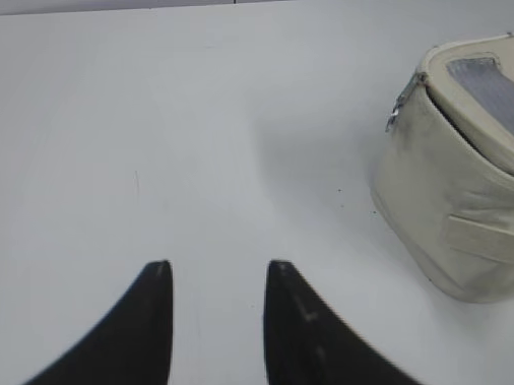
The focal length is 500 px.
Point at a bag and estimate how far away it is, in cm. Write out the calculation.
Pixel: (450, 199)
Edge pixels: (451, 43), (451, 296)
Size in the image = 296 - 43 = 253 px
Real size: about 19.4 cm
Distance = focal length * real size / size in the image = 500 * 19.4 / 253 = 38.3 cm
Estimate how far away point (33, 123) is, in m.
0.538
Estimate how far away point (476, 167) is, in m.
0.317
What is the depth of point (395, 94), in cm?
56.7
